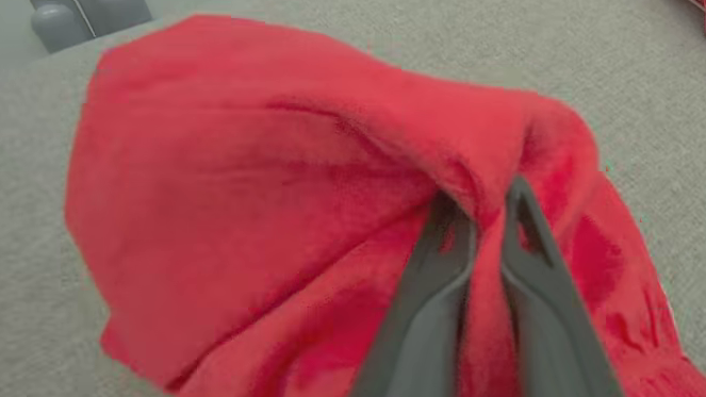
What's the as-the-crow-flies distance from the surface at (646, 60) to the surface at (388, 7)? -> 6.5 in
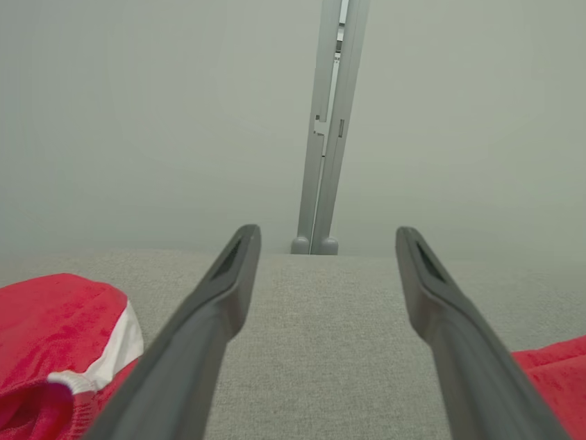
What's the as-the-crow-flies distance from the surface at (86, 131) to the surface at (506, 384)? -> 29.0 in
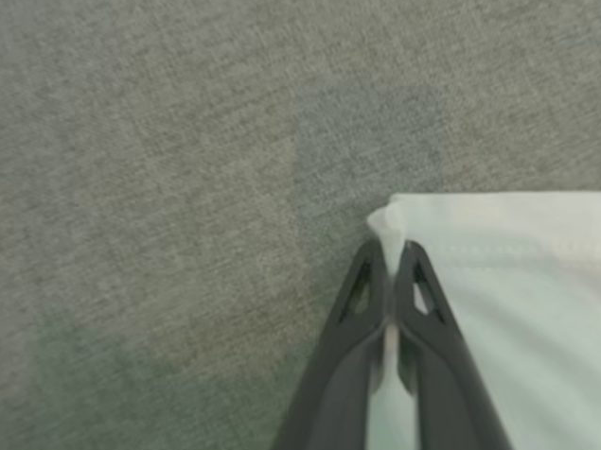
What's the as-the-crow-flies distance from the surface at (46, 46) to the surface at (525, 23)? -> 4.3 in
